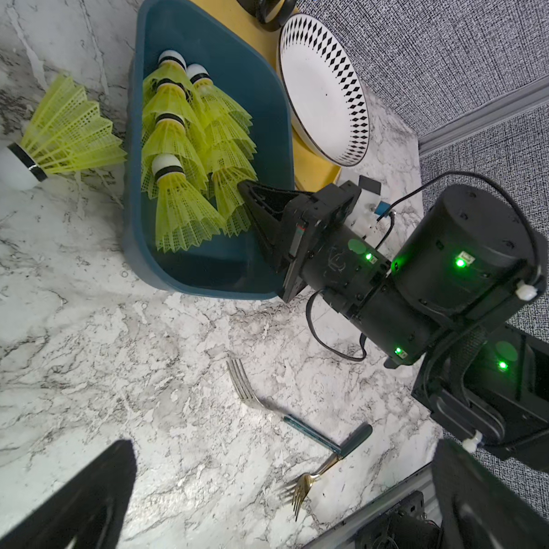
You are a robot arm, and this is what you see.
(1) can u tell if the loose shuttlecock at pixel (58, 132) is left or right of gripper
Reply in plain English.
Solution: Left, that's it.
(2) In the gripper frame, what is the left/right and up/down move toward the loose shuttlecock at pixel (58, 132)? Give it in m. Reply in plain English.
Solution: Shift 0.150 metres to the left and 0.078 metres up.
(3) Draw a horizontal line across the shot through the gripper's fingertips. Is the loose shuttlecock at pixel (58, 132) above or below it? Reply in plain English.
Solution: The loose shuttlecock at pixel (58, 132) appears above the gripper's fingertips in the shot.
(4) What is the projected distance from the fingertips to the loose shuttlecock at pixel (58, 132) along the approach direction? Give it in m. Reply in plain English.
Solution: 0.167 metres ahead.
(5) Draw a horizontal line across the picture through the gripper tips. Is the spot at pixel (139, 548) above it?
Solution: No.
